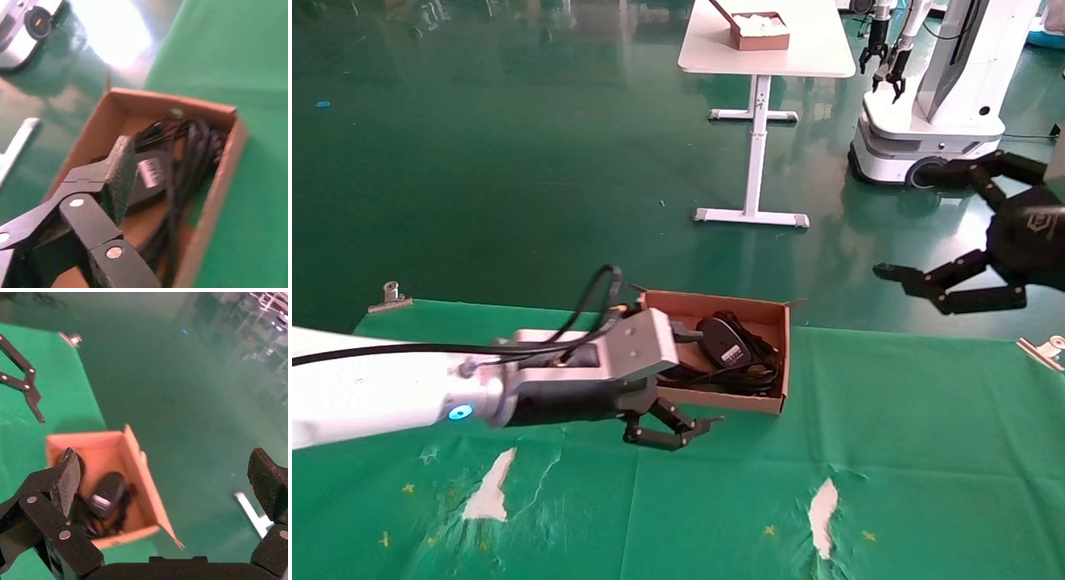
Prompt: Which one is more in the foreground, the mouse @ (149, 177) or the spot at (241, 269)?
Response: spot at (241, 269)

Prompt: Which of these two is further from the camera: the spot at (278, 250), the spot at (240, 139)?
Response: spot at (240, 139)

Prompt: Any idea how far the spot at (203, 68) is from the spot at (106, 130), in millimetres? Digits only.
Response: 158

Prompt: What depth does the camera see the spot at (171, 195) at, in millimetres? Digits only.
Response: 391

